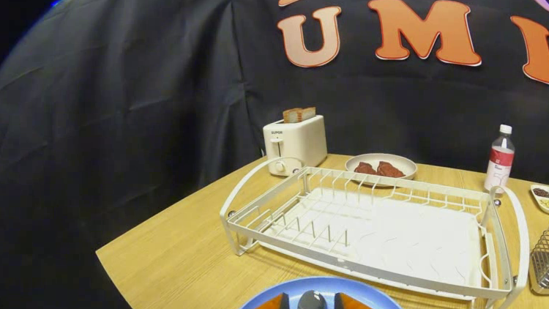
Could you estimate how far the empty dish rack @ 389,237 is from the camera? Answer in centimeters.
Roughly 31.4 cm

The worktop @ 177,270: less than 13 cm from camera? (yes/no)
No

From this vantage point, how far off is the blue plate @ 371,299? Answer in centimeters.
Roughly 19.9 cm

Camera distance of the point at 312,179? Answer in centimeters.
Roughly 59.3 cm

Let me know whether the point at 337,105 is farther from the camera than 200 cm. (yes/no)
No

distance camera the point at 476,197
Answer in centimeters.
Roughly 30.2 cm

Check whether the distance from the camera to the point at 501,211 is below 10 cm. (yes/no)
No

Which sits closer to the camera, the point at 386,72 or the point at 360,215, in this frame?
The point at 360,215

